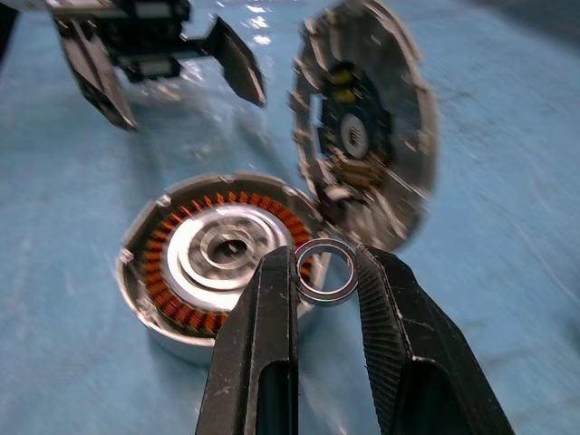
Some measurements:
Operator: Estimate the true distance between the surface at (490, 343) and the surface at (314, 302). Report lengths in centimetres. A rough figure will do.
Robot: 12 centimetres
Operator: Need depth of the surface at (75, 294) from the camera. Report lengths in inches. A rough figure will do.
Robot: 7 inches
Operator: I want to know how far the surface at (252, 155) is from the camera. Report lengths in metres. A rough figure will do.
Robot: 0.26 metres
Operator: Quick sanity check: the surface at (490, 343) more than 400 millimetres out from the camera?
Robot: No
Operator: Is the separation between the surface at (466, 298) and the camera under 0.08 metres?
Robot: No
